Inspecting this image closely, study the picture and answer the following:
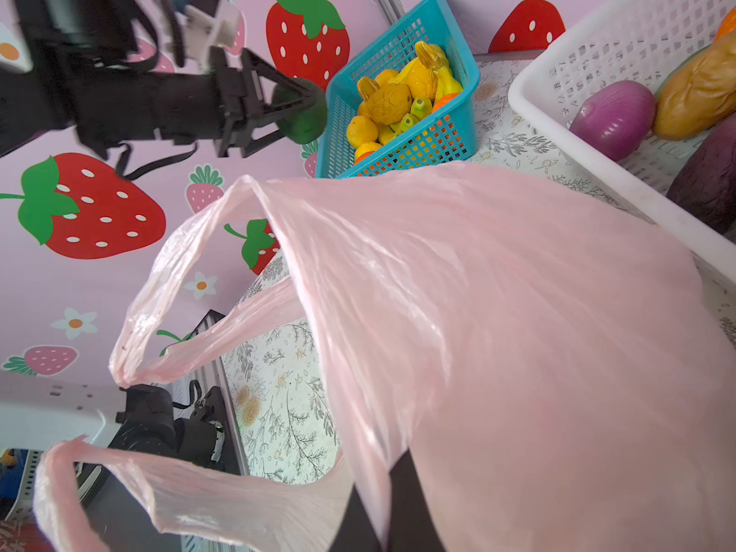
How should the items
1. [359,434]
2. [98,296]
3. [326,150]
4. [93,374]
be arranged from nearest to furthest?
1. [359,434]
2. [326,150]
3. [98,296]
4. [93,374]

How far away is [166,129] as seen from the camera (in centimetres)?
29.8

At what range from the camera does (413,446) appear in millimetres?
101

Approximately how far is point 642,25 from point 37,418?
69.3cm

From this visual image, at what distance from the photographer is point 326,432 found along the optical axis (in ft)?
1.26

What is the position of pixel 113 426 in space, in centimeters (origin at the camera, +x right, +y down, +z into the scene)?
(-28.5, 15.8, 37.0)

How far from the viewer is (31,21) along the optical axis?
236 mm

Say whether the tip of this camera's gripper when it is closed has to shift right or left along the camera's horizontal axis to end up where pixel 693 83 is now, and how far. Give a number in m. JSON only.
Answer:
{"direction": "right", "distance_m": 0.261}

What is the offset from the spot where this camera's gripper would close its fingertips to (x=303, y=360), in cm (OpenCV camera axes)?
(-10.0, 6.9, 37.6)

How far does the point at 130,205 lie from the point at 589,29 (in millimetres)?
711

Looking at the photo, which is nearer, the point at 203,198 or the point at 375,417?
the point at 375,417

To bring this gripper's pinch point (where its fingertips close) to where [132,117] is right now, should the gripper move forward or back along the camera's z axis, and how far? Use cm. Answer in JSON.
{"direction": "forward", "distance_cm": 18.4}

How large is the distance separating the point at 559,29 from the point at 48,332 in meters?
0.99

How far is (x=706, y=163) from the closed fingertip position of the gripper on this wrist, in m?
0.31

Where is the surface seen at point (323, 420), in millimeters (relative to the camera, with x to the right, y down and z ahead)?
(-55, 170, 398)

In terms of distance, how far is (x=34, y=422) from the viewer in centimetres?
32.7

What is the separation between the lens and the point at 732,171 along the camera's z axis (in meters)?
0.21

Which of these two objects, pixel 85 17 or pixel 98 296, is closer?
pixel 85 17

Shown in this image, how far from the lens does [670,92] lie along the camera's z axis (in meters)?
0.25

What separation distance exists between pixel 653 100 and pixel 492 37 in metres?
0.38

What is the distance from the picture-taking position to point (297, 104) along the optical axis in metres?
0.35

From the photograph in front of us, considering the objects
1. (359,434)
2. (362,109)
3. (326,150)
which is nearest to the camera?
(359,434)

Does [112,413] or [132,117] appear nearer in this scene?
[132,117]

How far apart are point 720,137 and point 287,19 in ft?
2.13

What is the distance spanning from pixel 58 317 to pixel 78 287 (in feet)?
0.21

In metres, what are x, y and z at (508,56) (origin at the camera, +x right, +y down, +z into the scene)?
(0.246, -0.360, 0.520)

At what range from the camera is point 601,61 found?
29.5 centimetres
